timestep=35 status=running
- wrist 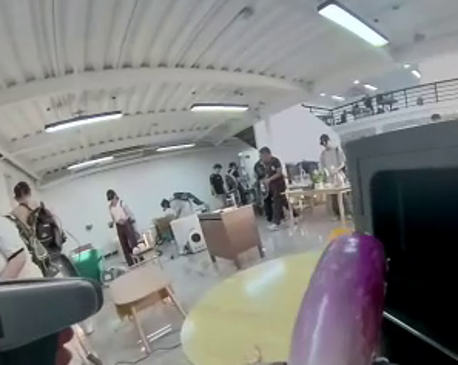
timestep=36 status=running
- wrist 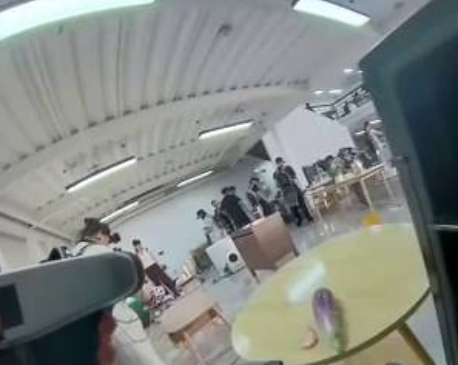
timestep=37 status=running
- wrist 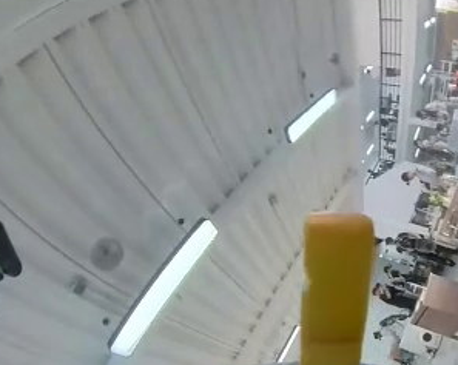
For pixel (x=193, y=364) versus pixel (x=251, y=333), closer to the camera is pixel (x=193, y=364).
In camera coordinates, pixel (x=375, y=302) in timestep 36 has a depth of 0.31 m.
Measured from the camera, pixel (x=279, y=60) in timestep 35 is 3.73 m away.
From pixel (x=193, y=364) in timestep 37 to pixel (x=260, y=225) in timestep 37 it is 1.87 m.
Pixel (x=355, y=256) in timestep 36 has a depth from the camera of 0.54 m.
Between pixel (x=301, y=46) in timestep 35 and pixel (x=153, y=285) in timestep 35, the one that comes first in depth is pixel (x=153, y=285) in timestep 35.
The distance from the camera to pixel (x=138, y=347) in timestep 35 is 1.82 m.
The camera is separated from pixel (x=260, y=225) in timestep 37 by 2.92 m.
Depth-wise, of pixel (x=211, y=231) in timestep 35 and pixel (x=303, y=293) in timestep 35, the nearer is pixel (x=303, y=293) in timestep 35.
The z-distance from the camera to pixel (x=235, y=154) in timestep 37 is 2.47 m.
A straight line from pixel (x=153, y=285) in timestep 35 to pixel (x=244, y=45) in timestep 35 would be 3.05 m long.
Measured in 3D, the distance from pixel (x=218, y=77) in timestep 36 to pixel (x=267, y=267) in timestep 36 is 2.78 m.
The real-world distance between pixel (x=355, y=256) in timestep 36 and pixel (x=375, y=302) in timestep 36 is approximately 0.25 m.
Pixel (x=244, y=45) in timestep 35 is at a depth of 3.22 m.
